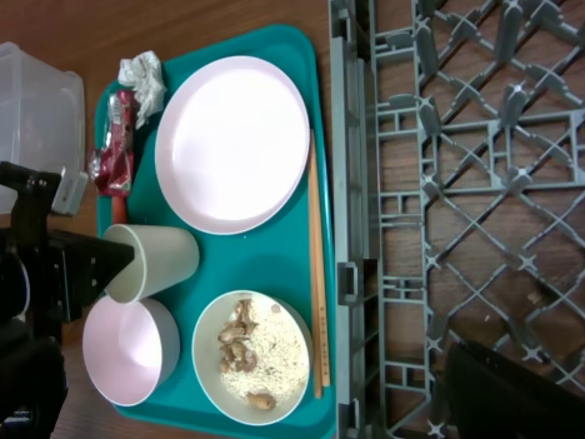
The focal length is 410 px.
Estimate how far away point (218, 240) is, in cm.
44.8
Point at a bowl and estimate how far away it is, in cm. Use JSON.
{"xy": [131, 343], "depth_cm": 49.7}
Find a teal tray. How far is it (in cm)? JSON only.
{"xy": [256, 259], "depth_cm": 42.3}
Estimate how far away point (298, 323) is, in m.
0.357
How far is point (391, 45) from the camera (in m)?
0.355
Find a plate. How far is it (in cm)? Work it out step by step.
Pixel: (231, 136)
Edges: (232, 58), (232, 233)
Apparent span = 233 - 58 = 175 px
True span ≈ 18.4 cm
Distance = focal length × true span / apparent span = 410 × 18.4 / 175 = 43.1 cm
